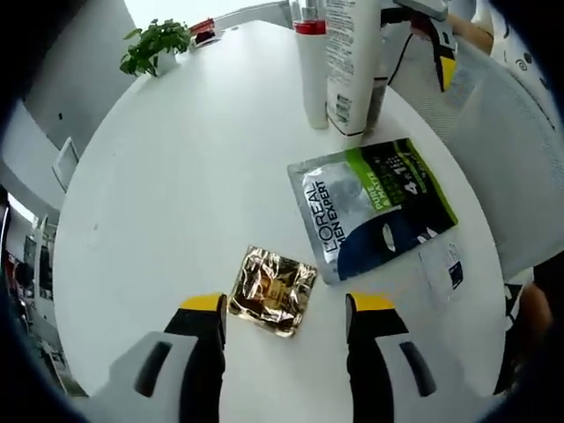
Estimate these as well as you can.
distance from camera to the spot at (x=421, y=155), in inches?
7 inches.

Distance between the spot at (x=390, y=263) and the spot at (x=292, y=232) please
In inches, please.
4 inches.

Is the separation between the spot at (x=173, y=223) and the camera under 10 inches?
Yep.

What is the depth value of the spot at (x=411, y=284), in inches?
5 inches.

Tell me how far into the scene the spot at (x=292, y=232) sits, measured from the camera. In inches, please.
6 inches.

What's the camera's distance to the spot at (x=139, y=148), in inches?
11 inches.

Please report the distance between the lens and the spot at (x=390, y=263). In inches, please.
5 inches.

